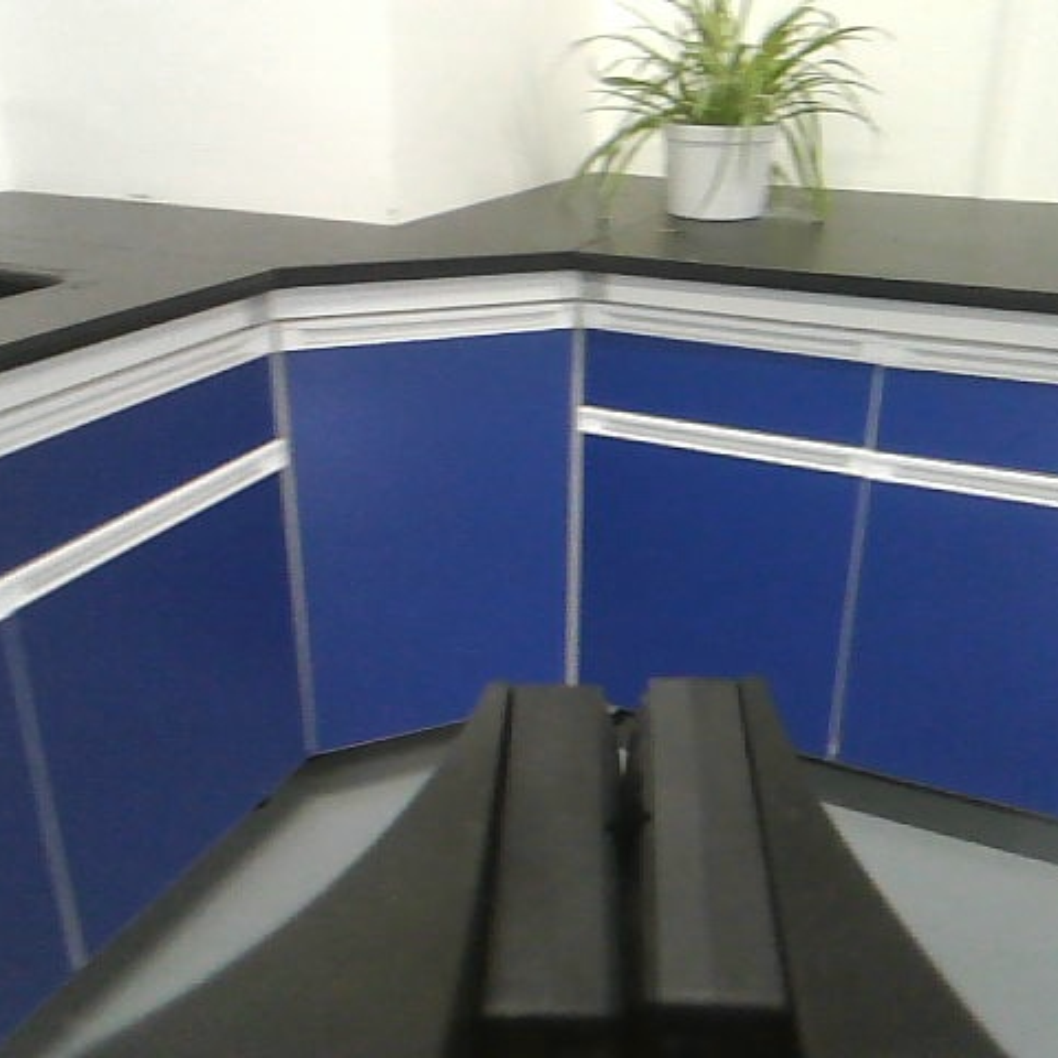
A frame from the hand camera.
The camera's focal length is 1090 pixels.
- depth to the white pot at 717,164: 4.9 feet.
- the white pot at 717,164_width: 0.5 feet.
